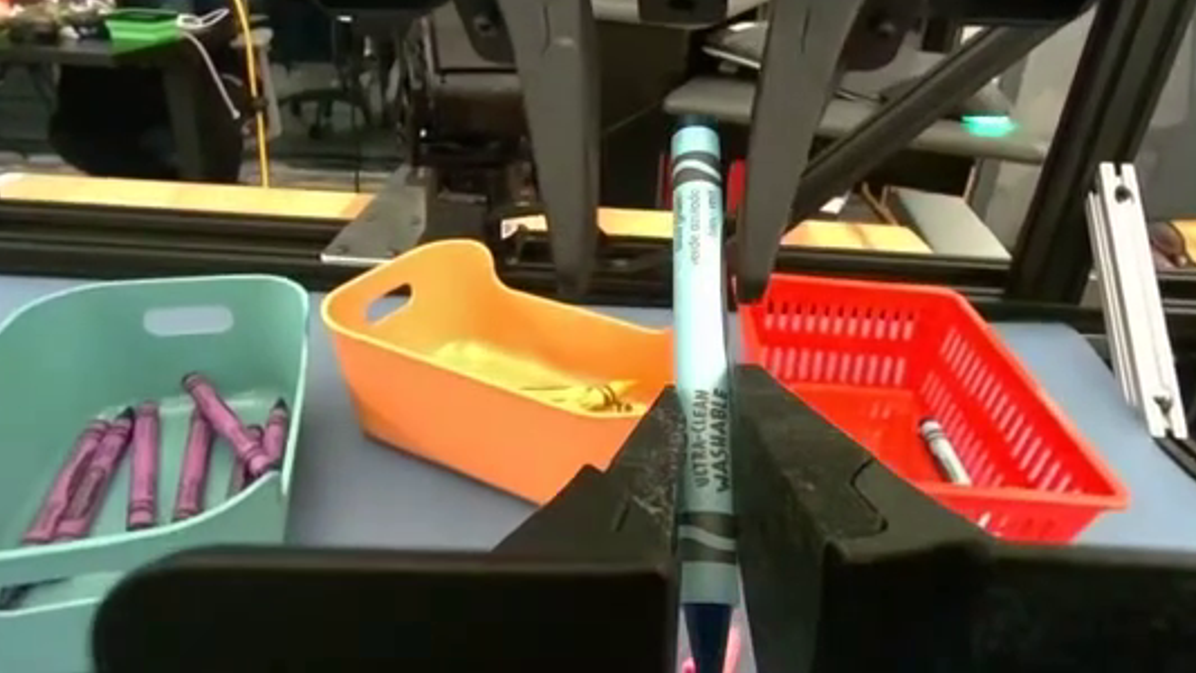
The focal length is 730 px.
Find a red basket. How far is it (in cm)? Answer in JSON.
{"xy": [882, 351], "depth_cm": 36.4}
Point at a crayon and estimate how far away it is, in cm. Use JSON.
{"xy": [703, 357], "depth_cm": 10.5}
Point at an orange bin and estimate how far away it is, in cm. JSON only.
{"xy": [523, 418], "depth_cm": 26.0}
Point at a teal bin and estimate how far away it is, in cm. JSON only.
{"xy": [95, 351], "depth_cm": 29.7}
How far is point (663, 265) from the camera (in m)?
0.44
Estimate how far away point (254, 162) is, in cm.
211.8
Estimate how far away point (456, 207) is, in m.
0.42
